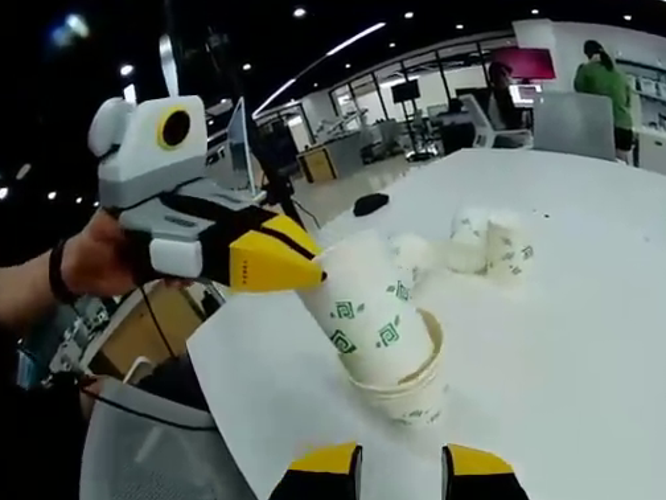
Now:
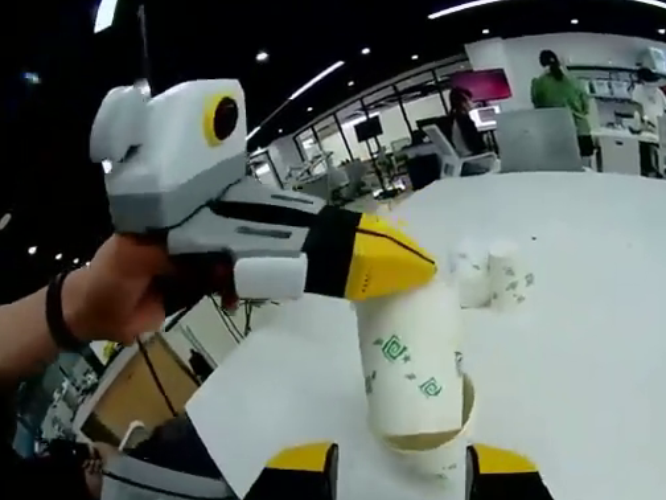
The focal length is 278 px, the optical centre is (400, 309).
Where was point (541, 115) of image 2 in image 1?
[580, 101]
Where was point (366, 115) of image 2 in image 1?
[405, 78]
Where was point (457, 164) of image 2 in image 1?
[490, 136]
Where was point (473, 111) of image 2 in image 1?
[513, 87]
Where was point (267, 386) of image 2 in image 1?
[262, 327]
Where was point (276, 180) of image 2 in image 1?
[308, 132]
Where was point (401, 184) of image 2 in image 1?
[433, 149]
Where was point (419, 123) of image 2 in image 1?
[458, 92]
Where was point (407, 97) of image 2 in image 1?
[449, 65]
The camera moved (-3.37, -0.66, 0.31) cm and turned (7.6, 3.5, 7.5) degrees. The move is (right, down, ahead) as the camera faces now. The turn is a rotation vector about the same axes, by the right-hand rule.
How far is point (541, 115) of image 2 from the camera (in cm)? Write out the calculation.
Match in image 1: (580, 101)
Lens distortion: too large to triangulate
Depth ≈ 103.6 cm
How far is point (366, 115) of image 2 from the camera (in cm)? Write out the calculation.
Match in image 1: (405, 78)
Lens distortion: too large to triangulate
Depth ≈ 451.0 cm
